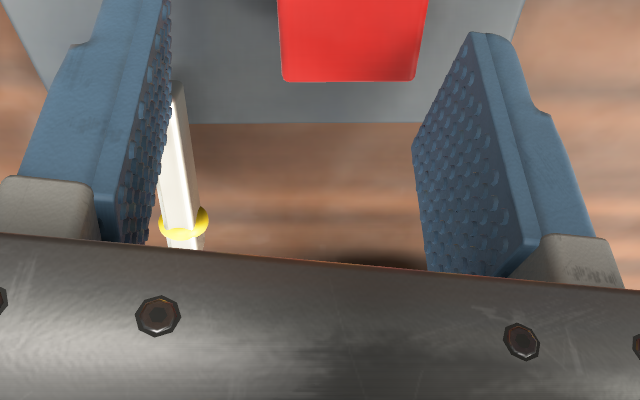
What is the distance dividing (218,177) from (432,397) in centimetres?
17.4

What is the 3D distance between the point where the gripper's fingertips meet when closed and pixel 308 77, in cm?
1.5

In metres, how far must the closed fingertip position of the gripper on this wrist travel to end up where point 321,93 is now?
0.049

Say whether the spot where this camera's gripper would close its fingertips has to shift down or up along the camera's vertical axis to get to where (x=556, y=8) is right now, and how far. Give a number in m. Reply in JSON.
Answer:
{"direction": "up", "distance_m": 0.027}

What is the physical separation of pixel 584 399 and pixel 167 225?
138mm

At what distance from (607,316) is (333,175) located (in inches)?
6.19

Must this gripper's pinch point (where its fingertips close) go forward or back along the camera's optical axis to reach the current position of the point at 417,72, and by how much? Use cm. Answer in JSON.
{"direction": "forward", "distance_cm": 4.2}

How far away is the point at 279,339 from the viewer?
0.063 m

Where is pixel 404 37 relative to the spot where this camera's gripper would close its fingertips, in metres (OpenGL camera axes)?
(0.022, 0.010, -0.005)

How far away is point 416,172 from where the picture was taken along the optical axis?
14.1cm

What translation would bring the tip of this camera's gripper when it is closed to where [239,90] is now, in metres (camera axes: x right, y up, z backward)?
(-0.022, 0.006, -0.047)

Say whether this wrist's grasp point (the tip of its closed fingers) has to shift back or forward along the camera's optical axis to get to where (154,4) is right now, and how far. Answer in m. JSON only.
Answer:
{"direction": "back", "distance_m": 0.026}

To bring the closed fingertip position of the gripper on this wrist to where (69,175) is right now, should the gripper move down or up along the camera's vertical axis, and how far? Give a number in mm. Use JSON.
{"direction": "down", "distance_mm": 25}

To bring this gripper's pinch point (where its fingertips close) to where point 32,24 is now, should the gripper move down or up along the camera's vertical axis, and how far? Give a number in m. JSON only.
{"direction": "up", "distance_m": 0.020}

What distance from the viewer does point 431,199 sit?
12.9 cm

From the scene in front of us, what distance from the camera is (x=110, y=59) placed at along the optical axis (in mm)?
92

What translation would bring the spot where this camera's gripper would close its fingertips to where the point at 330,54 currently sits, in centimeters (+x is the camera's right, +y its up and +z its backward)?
(0.5, 0.7, -0.9)

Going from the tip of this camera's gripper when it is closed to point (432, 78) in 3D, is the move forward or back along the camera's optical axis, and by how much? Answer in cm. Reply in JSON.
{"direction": "forward", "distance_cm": 4.4}

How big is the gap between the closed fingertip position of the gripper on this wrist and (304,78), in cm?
1.5

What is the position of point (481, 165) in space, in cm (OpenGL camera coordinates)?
(3.0, 0.6, -10.4)
